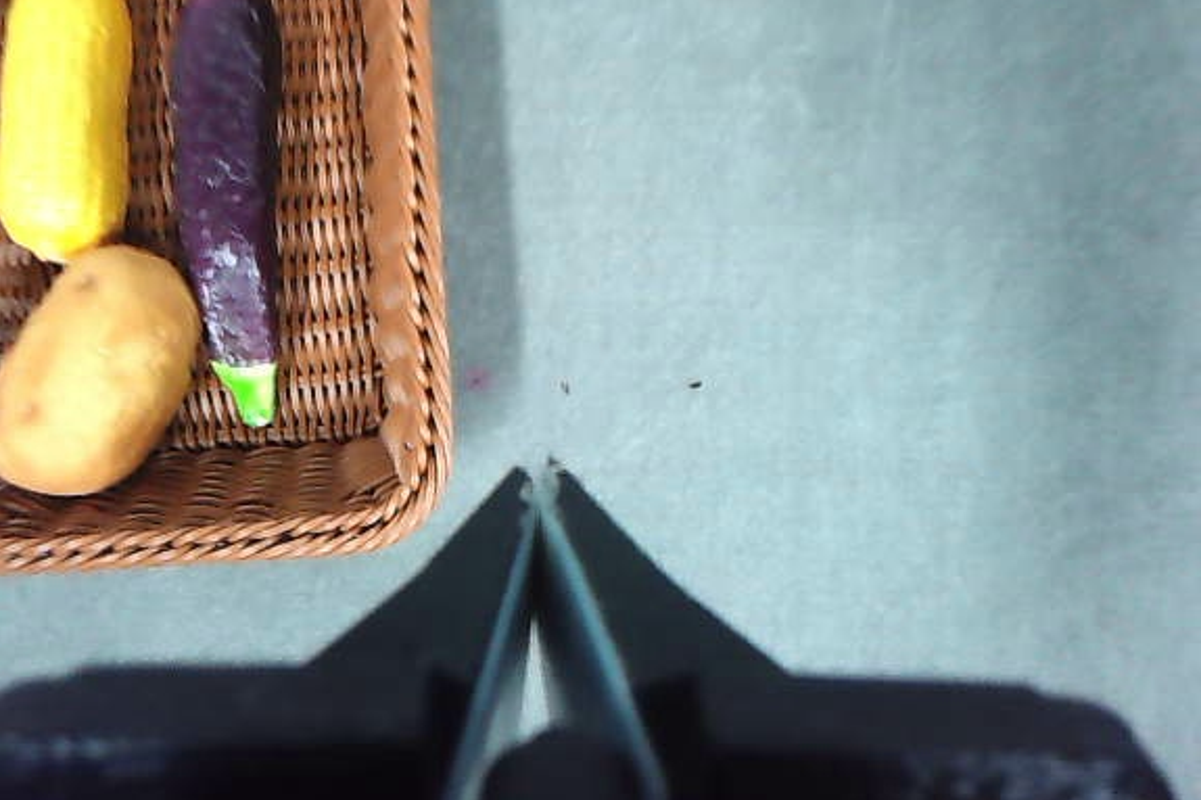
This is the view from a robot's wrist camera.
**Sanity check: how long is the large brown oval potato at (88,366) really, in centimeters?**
8.8 cm or so.

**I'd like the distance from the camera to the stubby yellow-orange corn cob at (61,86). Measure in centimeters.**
Depth: 33.9 cm.

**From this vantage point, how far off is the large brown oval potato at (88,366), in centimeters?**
Its depth is about 31.5 cm.

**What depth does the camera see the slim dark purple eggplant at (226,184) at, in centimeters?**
Estimated at 33.9 cm.

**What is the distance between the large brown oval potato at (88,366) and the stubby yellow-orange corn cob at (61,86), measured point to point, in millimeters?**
They're about 104 mm apart.

